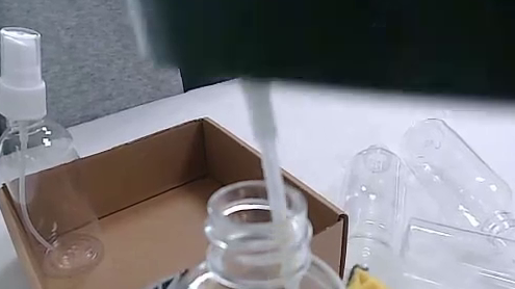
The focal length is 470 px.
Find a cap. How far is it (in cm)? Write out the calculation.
Location: (22, 89)
Opposite edges: (22, 28), (22, 120)
Apparent size = 120 - 28 = 92 px
Actual size ≈ 4.6 cm
Depth = focal length · actual size / apparent size = 470 · 4.6 / 92 = 23.5 cm
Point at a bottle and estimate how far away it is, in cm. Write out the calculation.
Location: (59, 218)
Opposite edges: (0, 39), (73, 273)
Apparent size = √((73 - 0)² + (273 - 39)²) = 245 px
Actual size ≈ 14.6 cm
Depth = focal length · actual size / apparent size = 470 · 14.6 / 245 = 28.0 cm
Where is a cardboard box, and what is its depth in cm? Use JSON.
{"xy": [147, 187], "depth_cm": 35.4}
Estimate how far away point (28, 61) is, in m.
0.24
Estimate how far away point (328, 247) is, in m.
0.26
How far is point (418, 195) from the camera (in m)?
0.34
